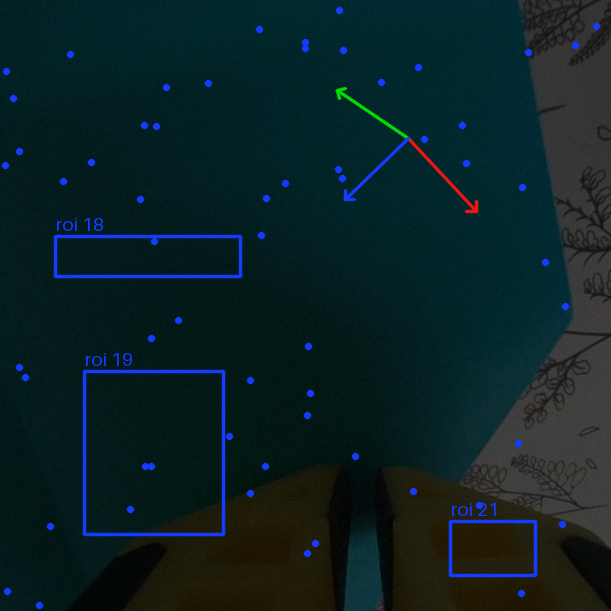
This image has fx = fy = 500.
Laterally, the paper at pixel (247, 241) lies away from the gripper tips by 19 millimeters left.
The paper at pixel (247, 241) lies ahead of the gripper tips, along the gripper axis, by 9 millimeters.
